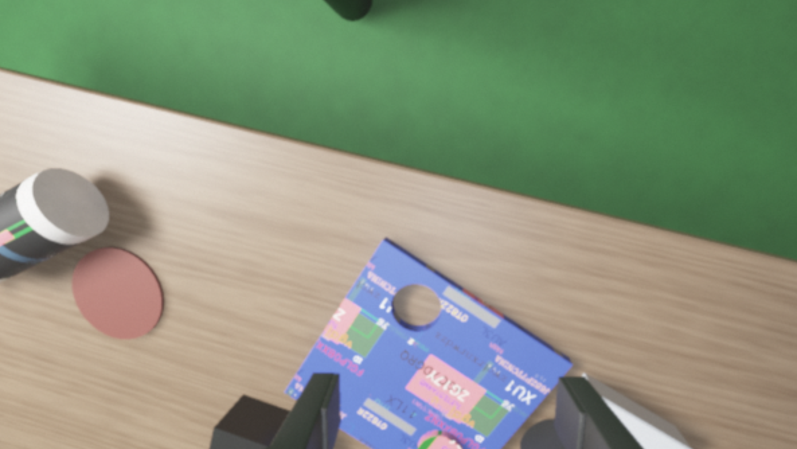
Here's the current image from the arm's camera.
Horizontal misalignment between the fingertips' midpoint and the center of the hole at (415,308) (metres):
0.063
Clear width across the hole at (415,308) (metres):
0.042
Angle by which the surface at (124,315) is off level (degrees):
0
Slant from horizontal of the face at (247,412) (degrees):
90
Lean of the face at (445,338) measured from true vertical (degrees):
90
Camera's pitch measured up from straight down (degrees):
14
